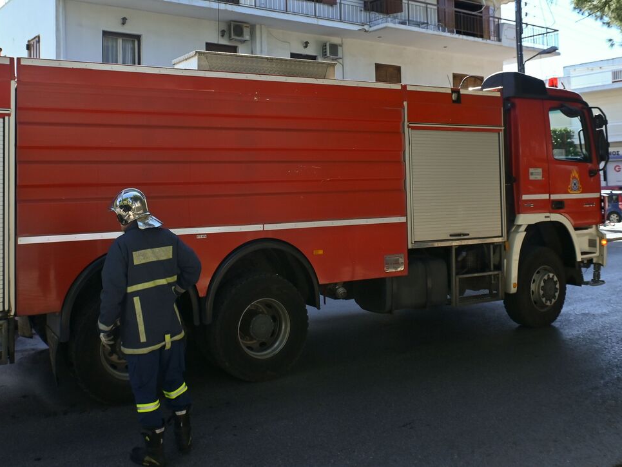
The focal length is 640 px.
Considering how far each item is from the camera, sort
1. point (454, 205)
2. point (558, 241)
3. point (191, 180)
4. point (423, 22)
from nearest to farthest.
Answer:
1. point (191, 180)
2. point (454, 205)
3. point (558, 241)
4. point (423, 22)

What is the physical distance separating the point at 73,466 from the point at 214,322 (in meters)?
1.72

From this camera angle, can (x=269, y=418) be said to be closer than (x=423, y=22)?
Yes

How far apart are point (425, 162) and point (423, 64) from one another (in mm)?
15757

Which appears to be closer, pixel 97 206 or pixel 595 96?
pixel 97 206

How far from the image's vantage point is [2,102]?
4.64 metres

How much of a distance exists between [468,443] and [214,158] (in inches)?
119

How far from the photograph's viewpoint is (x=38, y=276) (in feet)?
15.7

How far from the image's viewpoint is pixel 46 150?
4.80 metres

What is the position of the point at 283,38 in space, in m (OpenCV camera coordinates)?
(-0.78, -5.60, 18.24)

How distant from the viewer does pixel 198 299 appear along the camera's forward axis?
5.39m

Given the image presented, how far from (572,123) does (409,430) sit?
200 inches

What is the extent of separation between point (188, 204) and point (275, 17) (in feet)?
43.2

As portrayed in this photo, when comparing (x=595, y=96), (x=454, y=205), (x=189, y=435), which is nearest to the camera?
(x=189, y=435)

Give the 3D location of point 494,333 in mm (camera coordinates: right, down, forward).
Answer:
(2215, 1206, 7736)

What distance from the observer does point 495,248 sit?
7.41 metres

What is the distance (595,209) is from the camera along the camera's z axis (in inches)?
327

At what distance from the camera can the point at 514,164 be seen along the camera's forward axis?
294 inches

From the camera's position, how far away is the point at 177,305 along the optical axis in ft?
18.0

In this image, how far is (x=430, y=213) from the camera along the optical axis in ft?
22.0

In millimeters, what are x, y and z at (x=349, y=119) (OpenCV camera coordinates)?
(363, -1087, 6082)

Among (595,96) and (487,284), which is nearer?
(487,284)

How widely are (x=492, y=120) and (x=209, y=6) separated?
11.0 meters
